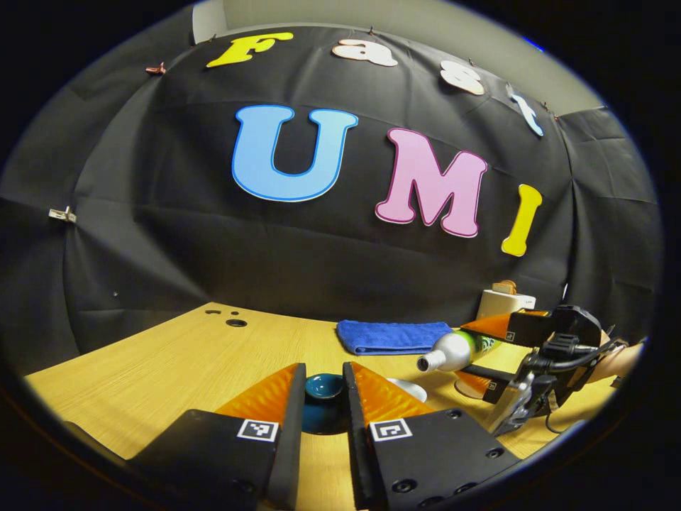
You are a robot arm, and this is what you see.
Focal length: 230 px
Is the surface at x=314, y=211 out past 37 cm from the camera? Return a boolean.
True
How far does the camera sit from the surface at x=342, y=133? Reply in plain English.
Judging by eye, the surface at x=342, y=133 is 58.0 cm from the camera.
Give the depth of the surface at x=377, y=336 relative to the camera. Reply in plain English.
The depth of the surface at x=377, y=336 is 53.1 cm.
the surface at x=289, y=414 or the surface at x=279, y=121 nearer to camera
Reply in plain English.
Of the two, the surface at x=289, y=414 and the surface at x=279, y=121, the one nearest the camera is the surface at x=289, y=414.
For this image, is the surface at x=369, y=333 less than 94 cm away from the camera? Return a boolean.
True
How far away from the viewer does the surface at x=292, y=169 sit? Reply in plain English.
Measured from the camera, the surface at x=292, y=169 is 57.2 cm away.
How far is the surface at x=279, y=121 to the surface at x=377, y=336? Reply in plain English.
Going straight from the surface at x=279, y=121 to the surface at x=377, y=336 covers 71.5 cm.
